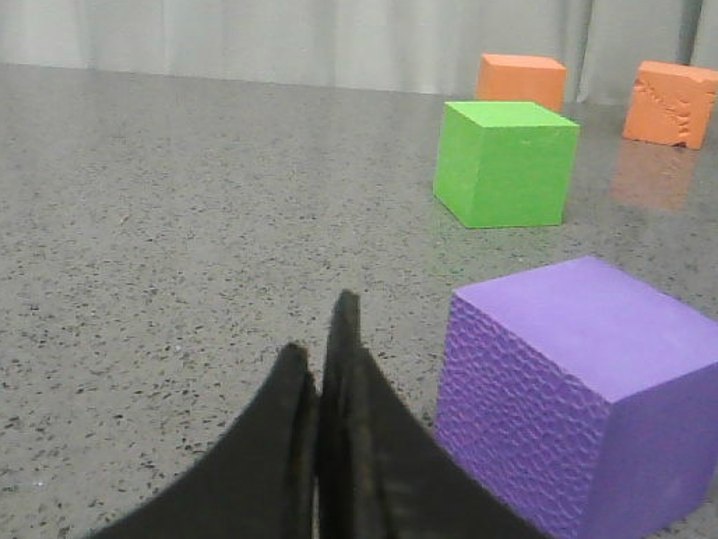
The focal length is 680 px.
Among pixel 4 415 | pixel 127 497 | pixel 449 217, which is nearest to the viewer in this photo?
pixel 127 497

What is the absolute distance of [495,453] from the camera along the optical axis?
206 mm

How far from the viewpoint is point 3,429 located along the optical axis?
0.224 meters

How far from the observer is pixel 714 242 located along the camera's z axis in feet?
1.354

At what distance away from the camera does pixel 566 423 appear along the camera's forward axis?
179 mm

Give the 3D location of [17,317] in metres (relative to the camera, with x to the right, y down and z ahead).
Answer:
(-0.143, 0.020, 0.284)

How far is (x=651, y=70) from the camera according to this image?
58.6cm

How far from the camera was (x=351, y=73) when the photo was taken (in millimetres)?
726

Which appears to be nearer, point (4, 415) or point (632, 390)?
point (632, 390)

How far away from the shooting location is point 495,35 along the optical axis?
708 mm

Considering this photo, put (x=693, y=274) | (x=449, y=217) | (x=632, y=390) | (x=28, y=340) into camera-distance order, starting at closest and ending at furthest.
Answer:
(x=632, y=390)
(x=28, y=340)
(x=693, y=274)
(x=449, y=217)

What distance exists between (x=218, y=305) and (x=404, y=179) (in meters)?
0.212

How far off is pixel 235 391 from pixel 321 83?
53.9 cm

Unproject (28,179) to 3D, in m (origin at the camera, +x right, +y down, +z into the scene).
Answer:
(-0.208, -0.057, 0.425)

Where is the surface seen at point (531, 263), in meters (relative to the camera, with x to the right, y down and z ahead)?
(0.092, -0.004, 0.370)

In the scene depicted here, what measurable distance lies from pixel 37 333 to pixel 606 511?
0.713ft

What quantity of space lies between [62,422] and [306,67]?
564 mm

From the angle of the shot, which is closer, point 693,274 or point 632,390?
point 632,390

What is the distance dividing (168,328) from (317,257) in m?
0.097

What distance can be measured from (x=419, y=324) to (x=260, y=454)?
0.226 metres

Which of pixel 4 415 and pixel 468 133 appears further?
pixel 468 133

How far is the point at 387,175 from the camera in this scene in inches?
18.94

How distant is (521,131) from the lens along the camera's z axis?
1.264ft
